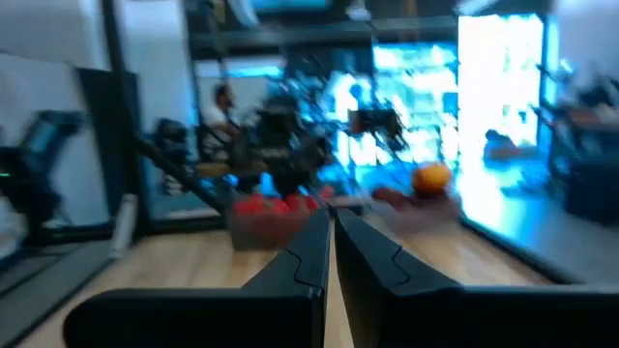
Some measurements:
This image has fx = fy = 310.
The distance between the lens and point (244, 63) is 3.59 m.
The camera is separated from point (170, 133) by 2.37 m.
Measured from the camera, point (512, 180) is 3.58 m away.
